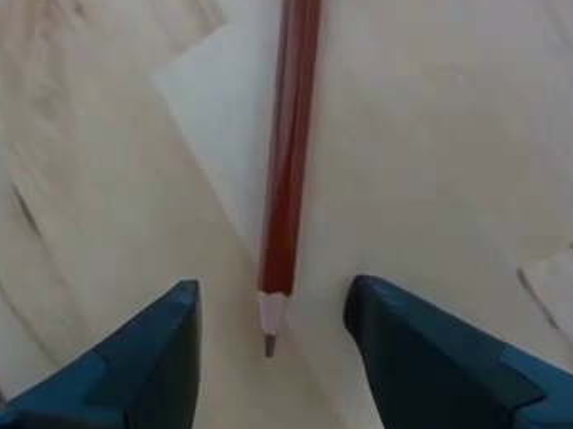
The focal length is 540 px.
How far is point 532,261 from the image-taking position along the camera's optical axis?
10.6 cm

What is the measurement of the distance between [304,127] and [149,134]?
0.110ft

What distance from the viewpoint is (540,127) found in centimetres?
10.3

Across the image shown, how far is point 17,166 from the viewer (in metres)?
0.12

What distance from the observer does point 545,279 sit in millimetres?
106

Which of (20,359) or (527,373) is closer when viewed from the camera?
(527,373)

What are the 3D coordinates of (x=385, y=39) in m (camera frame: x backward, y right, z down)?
(-0.105, 0.018, -0.033)

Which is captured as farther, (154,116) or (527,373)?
(154,116)

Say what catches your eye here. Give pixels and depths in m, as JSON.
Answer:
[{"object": "red pencil", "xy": [288, 127], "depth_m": 0.109}]

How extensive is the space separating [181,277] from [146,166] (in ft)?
0.08

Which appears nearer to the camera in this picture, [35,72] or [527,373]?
[527,373]

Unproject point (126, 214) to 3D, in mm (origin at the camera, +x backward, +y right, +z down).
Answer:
(-117, -36, 0)

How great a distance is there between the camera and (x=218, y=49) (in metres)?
0.11

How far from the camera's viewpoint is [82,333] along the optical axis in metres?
0.12

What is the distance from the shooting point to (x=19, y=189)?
121mm

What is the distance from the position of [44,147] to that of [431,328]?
3.56 inches

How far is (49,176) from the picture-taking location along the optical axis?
119mm

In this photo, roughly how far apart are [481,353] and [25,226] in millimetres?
100
